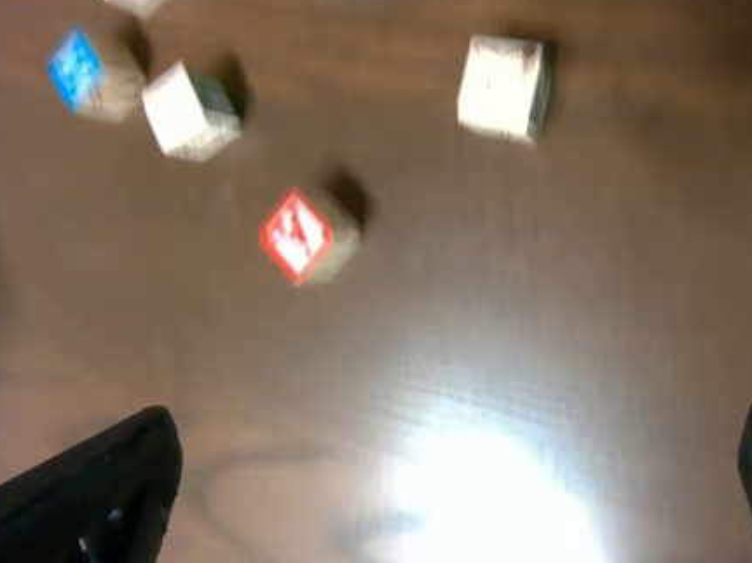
Query: How wide does the wooden block @ column 506, row 82 measure?
Result: The wooden block @ column 506, row 82 is roughly 0.036 meters across.
